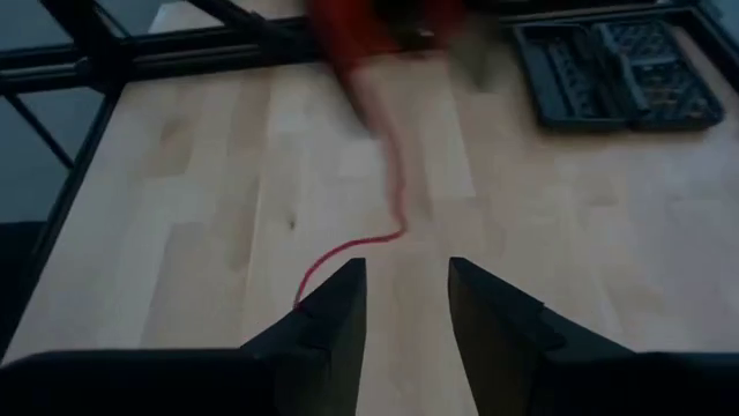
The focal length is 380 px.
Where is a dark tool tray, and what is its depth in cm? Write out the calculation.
Pixel: (614, 79)
Opposite edges: (528, 80), (697, 73)
Span in pixels = √((697 − 528)² + (80 − 73)²) = 169 px
Actual span ≈ 17.4 cm
Depth = focal length × actual span ÷ span in pixels = 380 × 17.4 ÷ 169 = 39.1 cm
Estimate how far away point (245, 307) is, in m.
0.318
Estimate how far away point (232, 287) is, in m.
0.329
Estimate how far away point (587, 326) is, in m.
0.289
